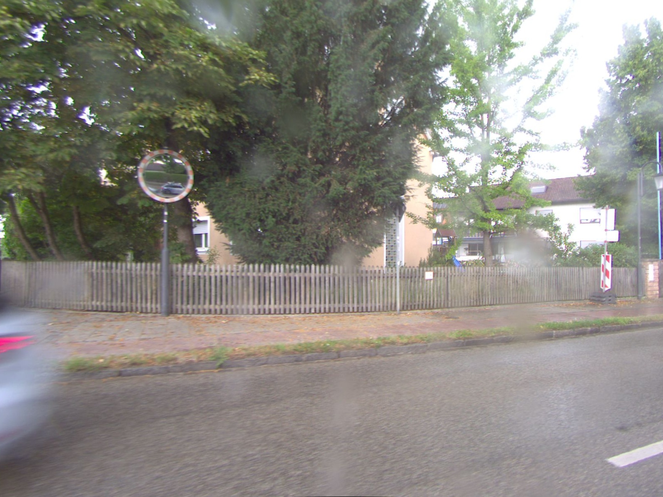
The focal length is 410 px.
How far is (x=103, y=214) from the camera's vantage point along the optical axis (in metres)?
11.5

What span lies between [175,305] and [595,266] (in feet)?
41.5

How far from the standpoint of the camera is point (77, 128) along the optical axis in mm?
7400

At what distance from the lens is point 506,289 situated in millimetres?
10981

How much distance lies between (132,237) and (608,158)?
2039 cm

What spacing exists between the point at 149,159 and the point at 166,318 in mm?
2895

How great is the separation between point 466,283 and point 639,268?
8969 millimetres

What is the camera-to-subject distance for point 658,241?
18.4 metres

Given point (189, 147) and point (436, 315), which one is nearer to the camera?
point (189, 147)

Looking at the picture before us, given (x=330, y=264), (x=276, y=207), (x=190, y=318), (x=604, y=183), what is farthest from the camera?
(x=604, y=183)

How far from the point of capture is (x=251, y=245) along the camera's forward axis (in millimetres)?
8616

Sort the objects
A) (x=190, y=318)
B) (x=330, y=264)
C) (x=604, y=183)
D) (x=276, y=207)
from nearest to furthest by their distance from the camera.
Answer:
1. (x=190, y=318)
2. (x=276, y=207)
3. (x=330, y=264)
4. (x=604, y=183)

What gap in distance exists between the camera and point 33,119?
715 centimetres

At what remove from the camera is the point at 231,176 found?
327 inches

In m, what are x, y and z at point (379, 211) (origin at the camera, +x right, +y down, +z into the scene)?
(1.08, -0.79, 9.11)

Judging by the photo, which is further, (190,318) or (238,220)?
(238,220)

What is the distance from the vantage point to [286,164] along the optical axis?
8.13m

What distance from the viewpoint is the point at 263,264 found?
848cm

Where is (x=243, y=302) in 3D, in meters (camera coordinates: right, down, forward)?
(-1.79, 1.05, 8.42)

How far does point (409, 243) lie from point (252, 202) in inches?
535

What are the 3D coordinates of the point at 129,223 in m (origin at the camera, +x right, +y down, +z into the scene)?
(-5.61, -0.67, 11.63)

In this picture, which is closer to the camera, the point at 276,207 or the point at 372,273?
the point at 276,207

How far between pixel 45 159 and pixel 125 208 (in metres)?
2.55
